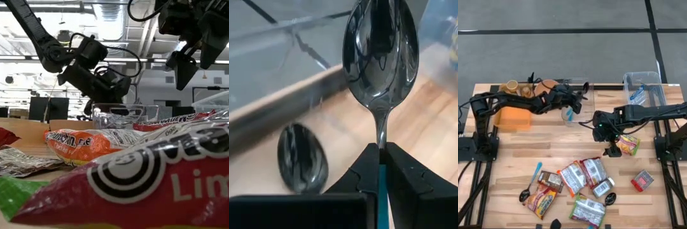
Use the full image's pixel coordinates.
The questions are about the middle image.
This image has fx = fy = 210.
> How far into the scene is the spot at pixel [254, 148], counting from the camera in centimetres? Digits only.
19.8
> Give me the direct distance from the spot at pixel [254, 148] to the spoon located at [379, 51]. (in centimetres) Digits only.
15.3
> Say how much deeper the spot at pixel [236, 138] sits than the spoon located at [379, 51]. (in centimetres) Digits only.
8.8
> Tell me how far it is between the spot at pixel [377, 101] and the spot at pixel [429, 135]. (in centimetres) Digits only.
17.7
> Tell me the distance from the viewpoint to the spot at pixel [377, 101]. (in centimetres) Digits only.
10.3
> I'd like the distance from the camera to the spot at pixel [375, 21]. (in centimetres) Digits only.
9.7
